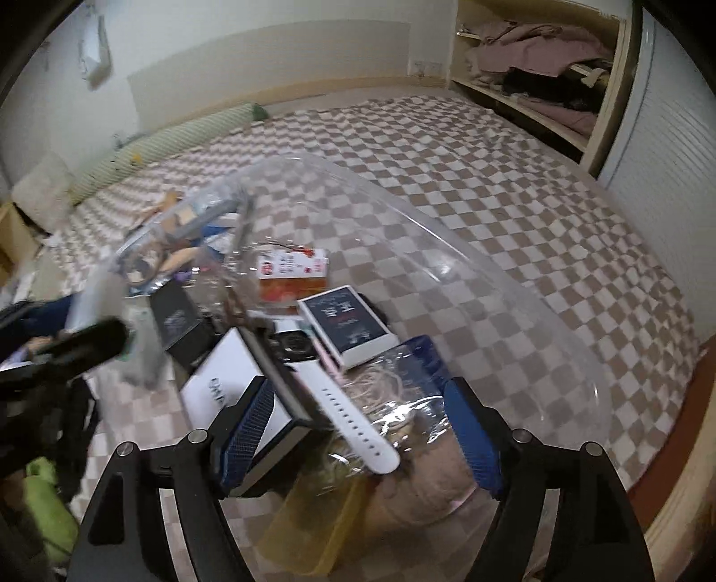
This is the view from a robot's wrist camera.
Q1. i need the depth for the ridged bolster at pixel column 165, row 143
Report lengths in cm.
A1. 70.1 cm

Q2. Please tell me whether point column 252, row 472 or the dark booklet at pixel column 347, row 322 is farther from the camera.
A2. The dark booklet at pixel column 347, row 322

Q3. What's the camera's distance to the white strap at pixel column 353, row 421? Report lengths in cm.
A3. 17.8 cm

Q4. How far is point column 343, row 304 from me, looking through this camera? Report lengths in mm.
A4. 271 mm

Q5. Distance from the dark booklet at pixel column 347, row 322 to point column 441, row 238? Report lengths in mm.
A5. 118 mm

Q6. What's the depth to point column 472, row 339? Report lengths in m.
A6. 0.346 m

